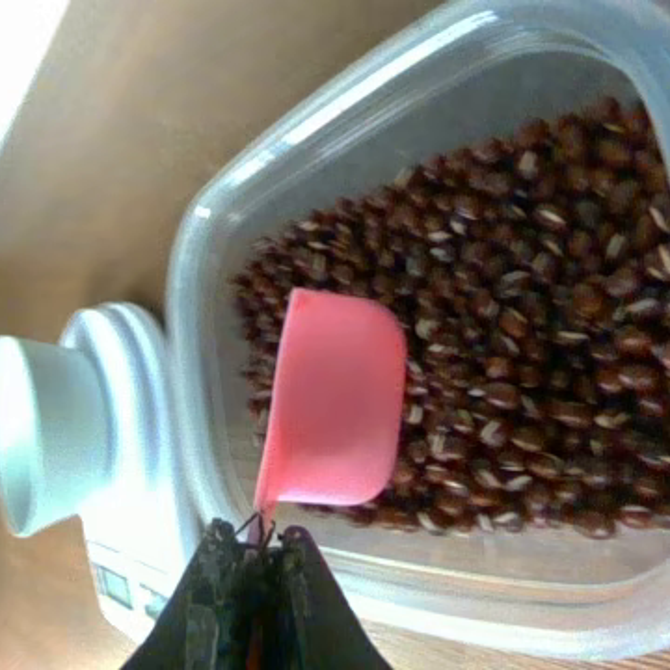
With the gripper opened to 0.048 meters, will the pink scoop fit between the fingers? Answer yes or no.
yes
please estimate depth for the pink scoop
0.109 meters
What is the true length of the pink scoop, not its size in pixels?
0.039 meters
